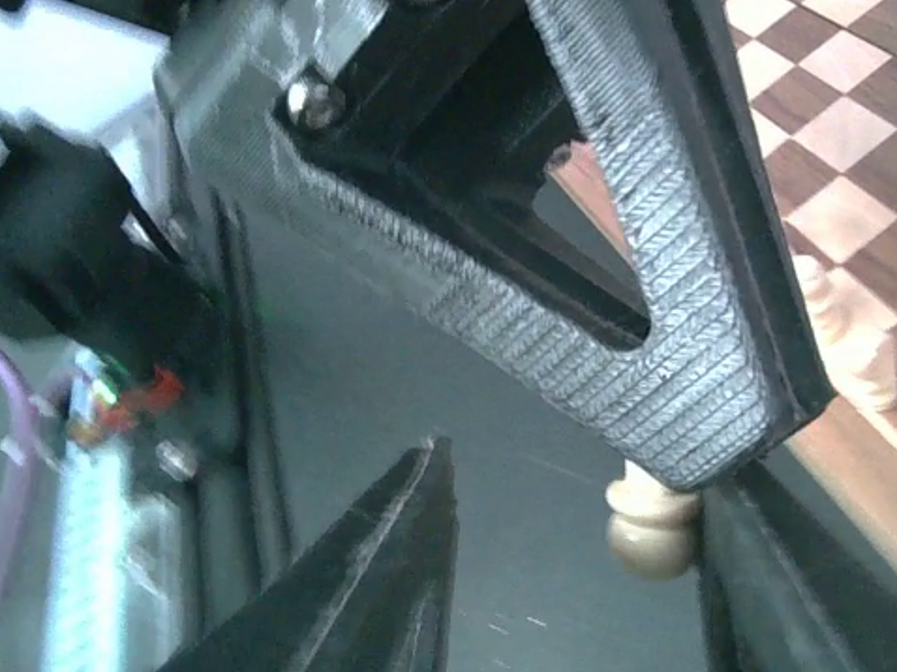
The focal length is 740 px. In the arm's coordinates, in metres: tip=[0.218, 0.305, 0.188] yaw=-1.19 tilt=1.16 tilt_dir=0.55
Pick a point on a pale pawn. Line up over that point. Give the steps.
Pale pawn: at (652, 524)
Where the gripper would land: (774, 664)
Offset right in the picture ~ 0.010 m (measured in the arm's xy plane; from this camera angle, the point appears left of the landing spot)
Offset up in the picture ~ -0.006 m (measured in the arm's xy plane; from this camera angle, the point appears above the landing spot)
Picture right, in the arm's axes = (cos(yaw), sin(yaw)) = (cos(-1.19), sin(-1.19)) = (0.372, -0.928)
Picture up, in the arm's axes = (-sin(yaw), cos(yaw)) = (0.928, 0.372)
Move = offset right * picture right + offset up * picture up = 0.010 * (0.372, -0.928) + (-0.006) * (0.928, 0.372) = (-0.002, -0.012) m
Goal = tip + move = (0.218, 0.305) + (-0.002, -0.012) = (0.216, 0.293) m
Distance to move = sqrt((-0.002)**2 + (-0.012)**2) = 0.012 m
Already lined up (within 0.02 m)? 0.012 < 0.02, so yes
